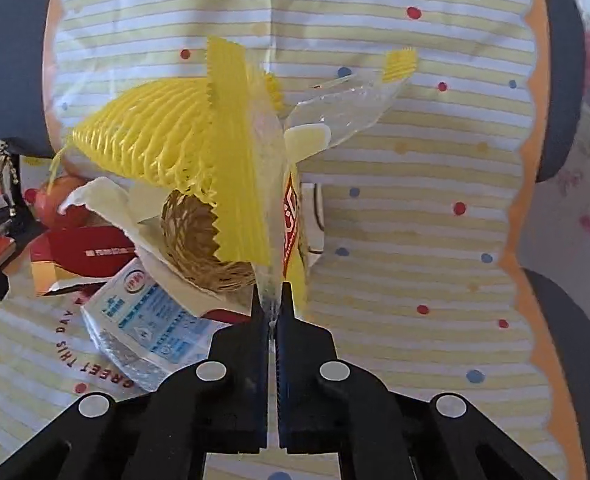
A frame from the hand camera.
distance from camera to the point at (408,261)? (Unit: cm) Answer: 39.5 centimeters.
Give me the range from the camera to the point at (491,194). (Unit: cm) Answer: 37.2 centimeters.
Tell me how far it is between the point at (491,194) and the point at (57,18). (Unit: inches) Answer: 21.6 inches.
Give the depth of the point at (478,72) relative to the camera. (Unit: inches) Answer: 12.5 inches.
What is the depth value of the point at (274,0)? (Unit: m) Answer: 0.302 meters.
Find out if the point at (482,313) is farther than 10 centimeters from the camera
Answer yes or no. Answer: Yes.
